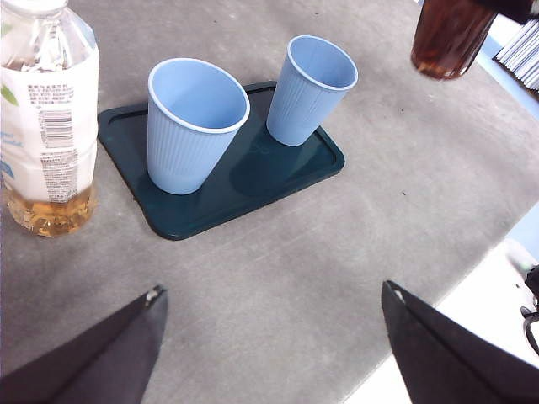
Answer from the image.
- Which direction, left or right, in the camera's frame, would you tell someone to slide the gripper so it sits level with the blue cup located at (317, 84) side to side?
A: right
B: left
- A: right
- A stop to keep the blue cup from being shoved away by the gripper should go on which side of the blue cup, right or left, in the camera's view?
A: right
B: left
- A: right
